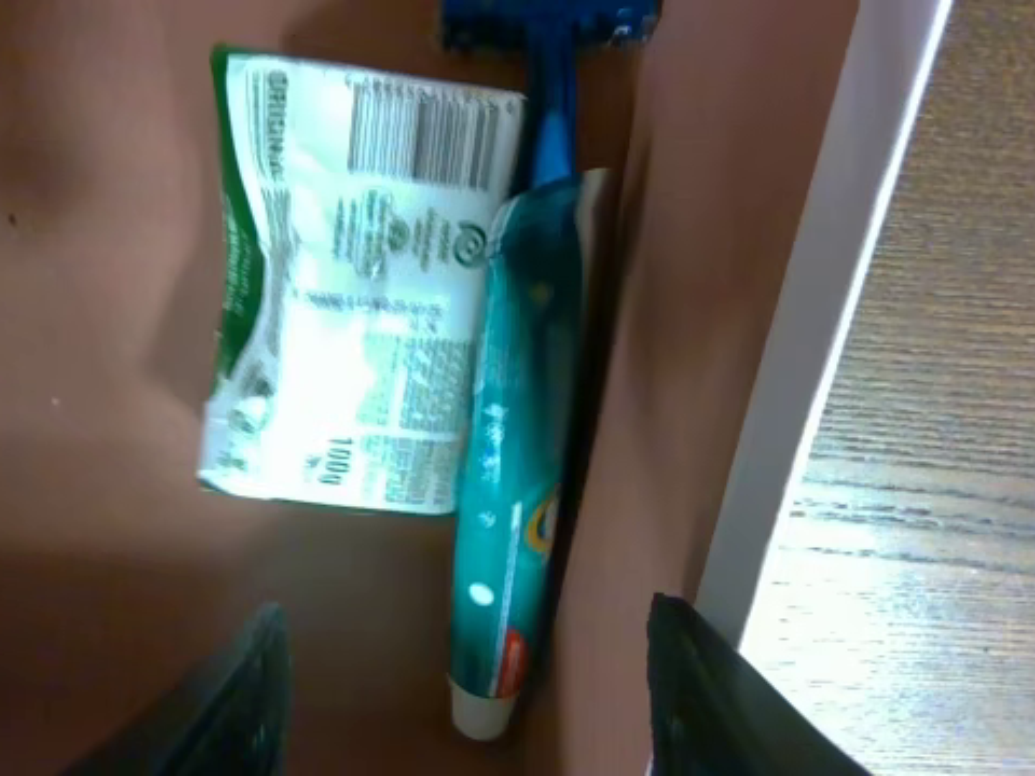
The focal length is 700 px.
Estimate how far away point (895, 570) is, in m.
0.19
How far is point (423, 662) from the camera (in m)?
0.19
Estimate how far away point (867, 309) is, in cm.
16.6
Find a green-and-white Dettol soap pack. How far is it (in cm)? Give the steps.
Pixel: (367, 151)
Edge pixels: (311, 501), (370, 71)
Apparent size = √((370 − 311)² + (501 − 71)²) = 434 px
Real size ≈ 8.1 cm
Depth = focal length × real size ÷ apparent size = 700 × 8.1 ÷ 434 = 13.1 cm
